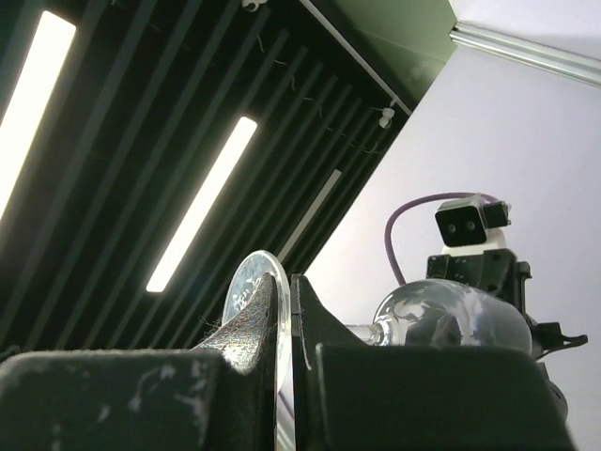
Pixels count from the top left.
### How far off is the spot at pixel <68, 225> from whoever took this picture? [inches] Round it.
65

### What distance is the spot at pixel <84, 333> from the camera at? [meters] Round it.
2.05

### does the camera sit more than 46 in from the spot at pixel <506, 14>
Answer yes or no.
no

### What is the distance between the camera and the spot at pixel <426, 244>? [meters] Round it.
0.79

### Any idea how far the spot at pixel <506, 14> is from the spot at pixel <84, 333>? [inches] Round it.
92

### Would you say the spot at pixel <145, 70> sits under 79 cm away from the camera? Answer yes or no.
no

